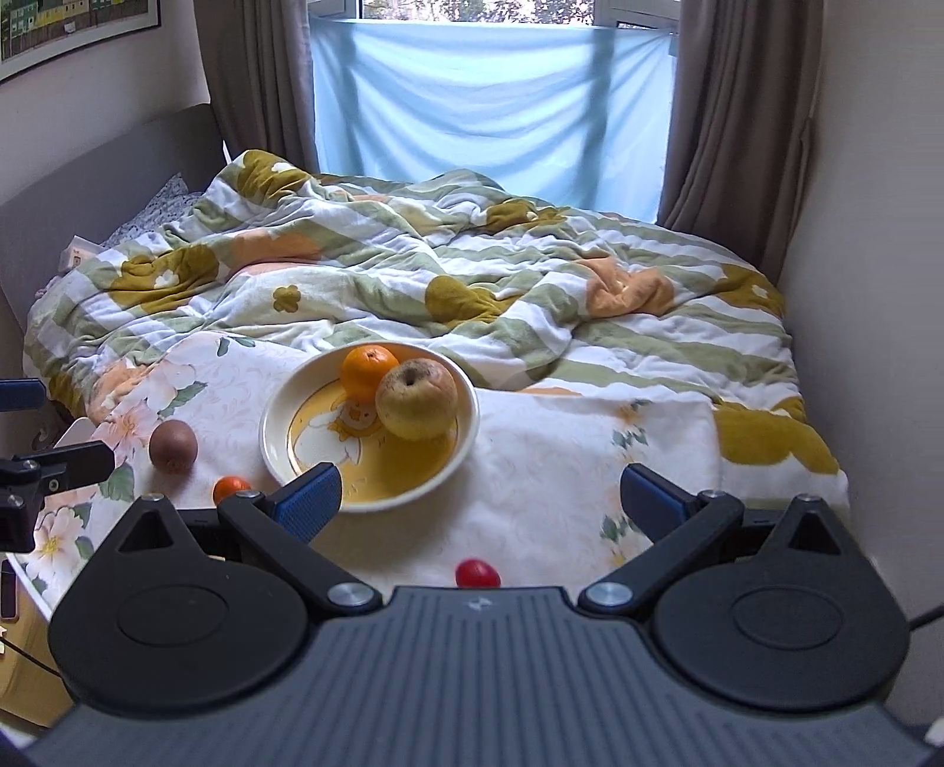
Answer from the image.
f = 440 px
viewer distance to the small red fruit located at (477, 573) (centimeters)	28.1
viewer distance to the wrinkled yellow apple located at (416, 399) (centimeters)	34.9
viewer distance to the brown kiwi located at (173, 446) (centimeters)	33.3
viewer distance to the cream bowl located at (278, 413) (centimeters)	38.4
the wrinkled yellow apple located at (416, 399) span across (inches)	2.7
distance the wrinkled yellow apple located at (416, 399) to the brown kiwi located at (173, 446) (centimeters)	24.0
